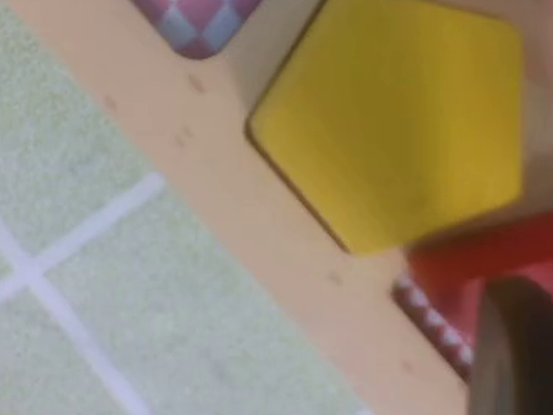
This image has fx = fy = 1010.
What's the camera's distance to the point at [286, 143]?
Answer:
13.7 cm
Where along the depth axis is the point at [454, 74], counting from the camera?
Answer:
13.7 cm
Distance of the point at [261, 372] from the lens?
Answer:
14.8 cm
camera to the point at [498, 153] distance pls
Answer:
14.0 cm
If I'm looking through this camera, how far away is the point at [387, 195]?
Answer:
14.0 cm
Quick one: depth of the point at [303, 350]?
Answer:
14.8 cm
distance camera the point at [362, 318]
Answer:
14.7 cm
